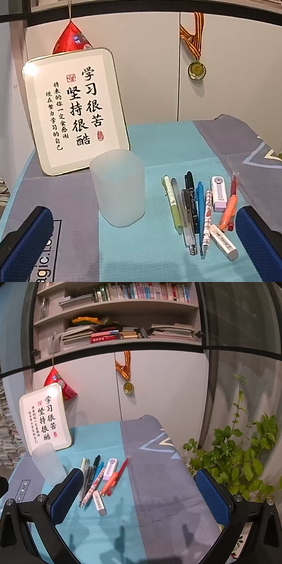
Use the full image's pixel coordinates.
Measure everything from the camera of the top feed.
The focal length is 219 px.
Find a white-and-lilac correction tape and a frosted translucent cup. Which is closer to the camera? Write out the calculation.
White-and-lilac correction tape: pixel (218, 194), depth ≈ 35.4 cm
Frosted translucent cup: pixel (118, 189), depth ≈ 27.4 cm
Compare the depths: 27.4 < 35.4
Closer: frosted translucent cup
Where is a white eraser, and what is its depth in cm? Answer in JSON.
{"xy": [223, 242], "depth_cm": 27.5}
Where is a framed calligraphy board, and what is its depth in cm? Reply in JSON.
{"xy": [75, 111], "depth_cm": 42.0}
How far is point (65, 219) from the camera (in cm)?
32.7
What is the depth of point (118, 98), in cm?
45.0
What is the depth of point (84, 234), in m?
0.303
